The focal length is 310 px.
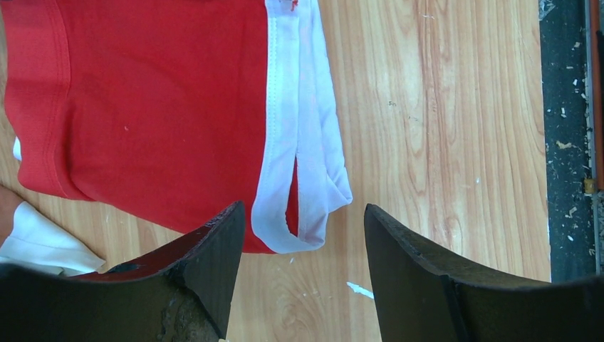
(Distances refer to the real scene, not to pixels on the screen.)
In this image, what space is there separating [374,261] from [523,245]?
4.81 inches

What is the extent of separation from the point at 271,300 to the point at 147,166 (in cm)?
12.1

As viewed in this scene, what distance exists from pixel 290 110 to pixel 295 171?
0.034 meters

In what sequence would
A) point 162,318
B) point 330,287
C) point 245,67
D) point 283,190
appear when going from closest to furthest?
point 162,318, point 283,190, point 245,67, point 330,287

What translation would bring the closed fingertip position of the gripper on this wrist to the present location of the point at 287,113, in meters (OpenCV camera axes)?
(-0.010, -0.050, 0.018)

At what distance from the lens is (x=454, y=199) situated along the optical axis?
0.192 m

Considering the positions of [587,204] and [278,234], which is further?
[587,204]

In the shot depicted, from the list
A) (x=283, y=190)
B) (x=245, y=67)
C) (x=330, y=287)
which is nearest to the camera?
(x=283, y=190)

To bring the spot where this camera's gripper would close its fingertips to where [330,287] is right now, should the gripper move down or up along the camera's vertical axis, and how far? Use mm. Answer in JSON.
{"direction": "down", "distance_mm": 58}

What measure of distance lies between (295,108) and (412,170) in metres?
0.084

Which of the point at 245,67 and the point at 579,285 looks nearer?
the point at 579,285

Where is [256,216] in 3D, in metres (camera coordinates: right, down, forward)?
(-0.027, 0.022, 0.159)

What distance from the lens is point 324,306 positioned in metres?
0.207

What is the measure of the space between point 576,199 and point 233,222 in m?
0.221

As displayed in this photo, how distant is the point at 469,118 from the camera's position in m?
0.188

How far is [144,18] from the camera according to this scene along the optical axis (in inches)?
7.58

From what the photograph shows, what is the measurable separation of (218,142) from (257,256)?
8.2cm

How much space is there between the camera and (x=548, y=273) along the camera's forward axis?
0.612 feet

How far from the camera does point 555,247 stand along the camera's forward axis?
0.204 meters

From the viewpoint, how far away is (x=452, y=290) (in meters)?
0.062

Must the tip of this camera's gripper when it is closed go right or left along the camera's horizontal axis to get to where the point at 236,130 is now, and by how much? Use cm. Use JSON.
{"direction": "left", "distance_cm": 4.1}

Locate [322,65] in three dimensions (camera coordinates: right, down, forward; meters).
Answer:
(0.009, -0.067, 0.190)

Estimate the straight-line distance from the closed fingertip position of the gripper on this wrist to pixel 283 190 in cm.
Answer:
1.9

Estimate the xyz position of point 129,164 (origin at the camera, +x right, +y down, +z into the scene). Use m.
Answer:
(-0.114, -0.006, 0.196)

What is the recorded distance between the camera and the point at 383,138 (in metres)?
0.196

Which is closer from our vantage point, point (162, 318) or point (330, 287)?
point (162, 318)

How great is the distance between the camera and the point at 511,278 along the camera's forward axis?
0.232ft
